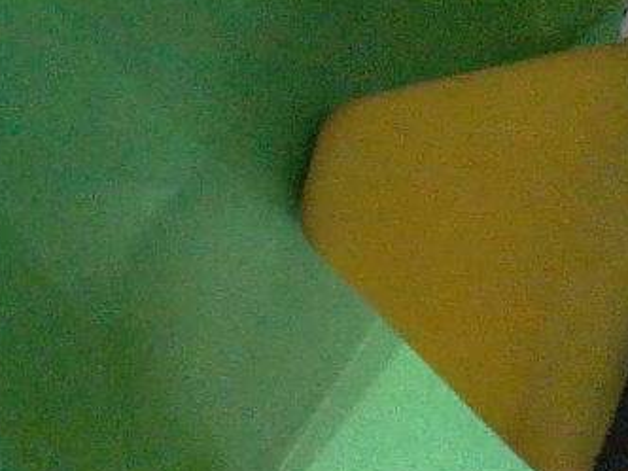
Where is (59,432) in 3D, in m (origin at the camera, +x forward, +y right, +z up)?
(0.070, -0.025, -0.020)

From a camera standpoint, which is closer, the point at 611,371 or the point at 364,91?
the point at 611,371

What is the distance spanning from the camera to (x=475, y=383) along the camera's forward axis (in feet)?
0.20

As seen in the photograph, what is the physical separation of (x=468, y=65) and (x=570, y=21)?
0.02 metres

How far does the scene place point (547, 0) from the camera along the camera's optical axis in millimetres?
100

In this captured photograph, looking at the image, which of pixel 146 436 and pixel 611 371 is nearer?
pixel 611 371

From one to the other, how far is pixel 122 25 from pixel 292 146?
23 millimetres

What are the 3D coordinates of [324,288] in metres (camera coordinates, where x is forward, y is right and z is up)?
(0.087, 0.001, -0.006)

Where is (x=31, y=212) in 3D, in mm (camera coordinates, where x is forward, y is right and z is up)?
(61, -24, 2)

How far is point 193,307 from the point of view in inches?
2.99

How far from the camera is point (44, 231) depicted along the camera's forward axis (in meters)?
0.06

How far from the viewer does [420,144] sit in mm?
68

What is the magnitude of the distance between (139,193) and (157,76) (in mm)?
11

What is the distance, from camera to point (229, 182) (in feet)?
0.24

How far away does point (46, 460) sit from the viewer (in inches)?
2.74

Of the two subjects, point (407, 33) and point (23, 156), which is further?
point (407, 33)

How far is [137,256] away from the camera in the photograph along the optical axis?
69mm

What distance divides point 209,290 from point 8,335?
21 mm

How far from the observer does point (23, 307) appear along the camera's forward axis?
63 mm

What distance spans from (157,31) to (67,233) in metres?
0.02
